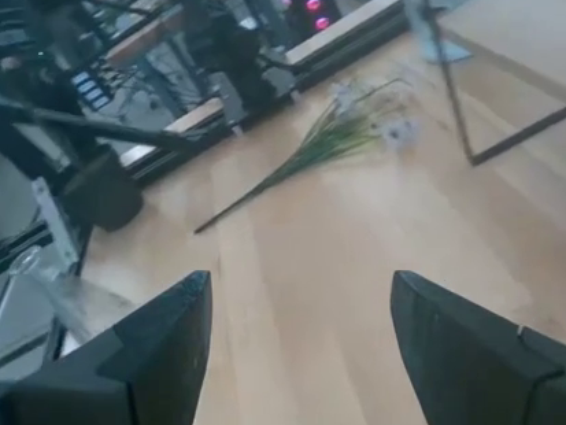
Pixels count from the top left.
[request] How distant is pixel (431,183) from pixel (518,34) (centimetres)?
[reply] roughly 18.0 centimetres
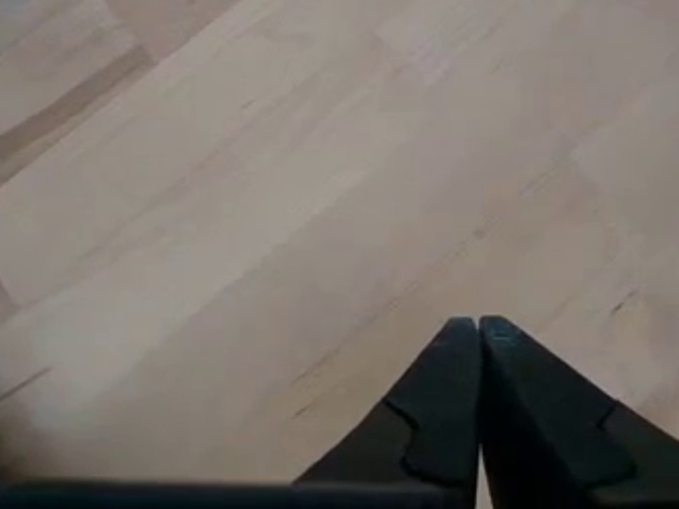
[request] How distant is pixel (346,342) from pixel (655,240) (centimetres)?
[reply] roughly 13.2 centimetres
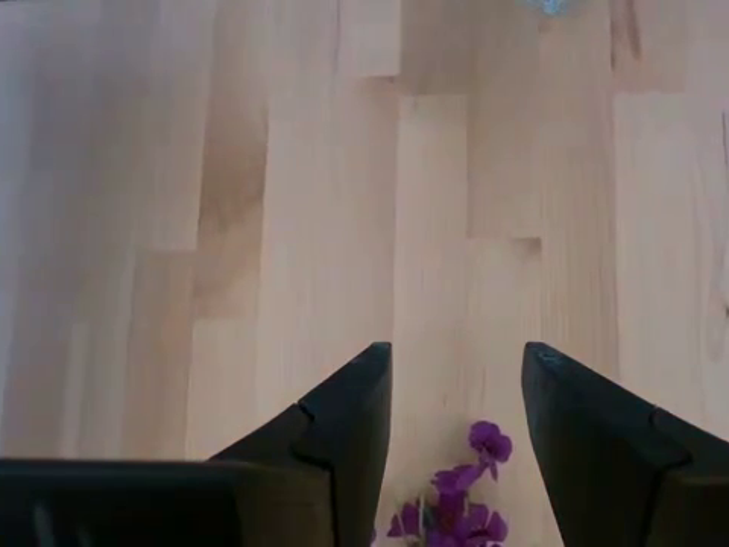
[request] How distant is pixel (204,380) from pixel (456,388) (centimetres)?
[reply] roughly 16.9 centimetres
